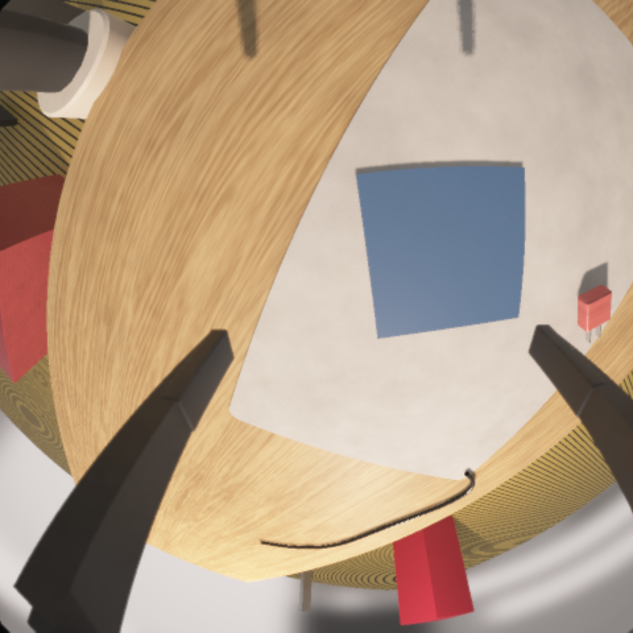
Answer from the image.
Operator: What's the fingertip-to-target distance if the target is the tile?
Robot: 100 millimetres
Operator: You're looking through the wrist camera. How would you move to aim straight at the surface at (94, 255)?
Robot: 218 millimetres left; 20 millimetres up
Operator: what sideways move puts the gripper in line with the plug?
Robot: 176 millimetres right
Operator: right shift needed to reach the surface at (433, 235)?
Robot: yes
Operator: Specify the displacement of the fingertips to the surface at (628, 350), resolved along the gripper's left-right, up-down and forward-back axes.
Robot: 286 millimetres right; 81 millimetres down; 98 millimetres forward
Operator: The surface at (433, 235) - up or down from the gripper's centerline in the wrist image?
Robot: up
